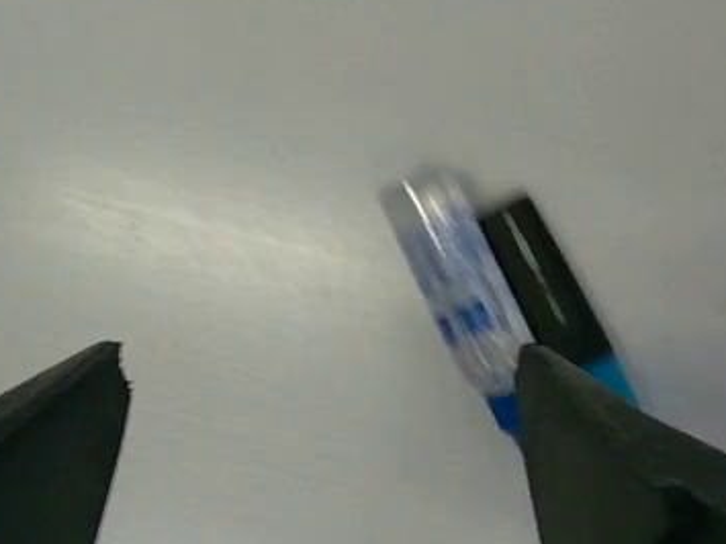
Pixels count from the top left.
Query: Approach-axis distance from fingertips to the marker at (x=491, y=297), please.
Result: about 10.7 cm
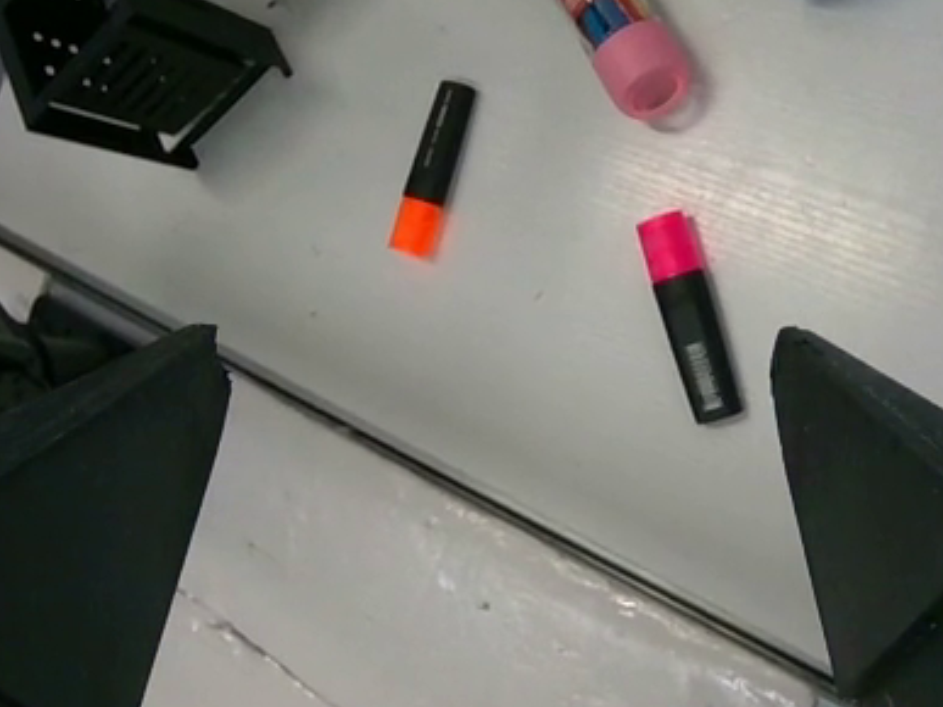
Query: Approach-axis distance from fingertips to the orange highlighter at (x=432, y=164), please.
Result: about 30.3 cm
